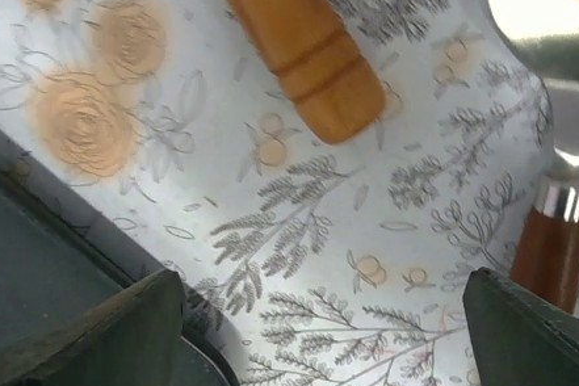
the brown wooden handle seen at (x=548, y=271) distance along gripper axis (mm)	29
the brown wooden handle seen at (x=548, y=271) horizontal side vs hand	right
